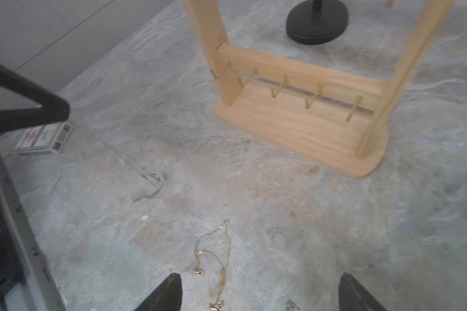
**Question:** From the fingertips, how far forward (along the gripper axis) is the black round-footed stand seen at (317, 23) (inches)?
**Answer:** 15.3 in

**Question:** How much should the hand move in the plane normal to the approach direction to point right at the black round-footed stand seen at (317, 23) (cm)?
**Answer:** 10.8 cm right and 15.0 cm up

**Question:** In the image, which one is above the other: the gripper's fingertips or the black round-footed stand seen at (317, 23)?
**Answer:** the black round-footed stand seen at (317, 23)

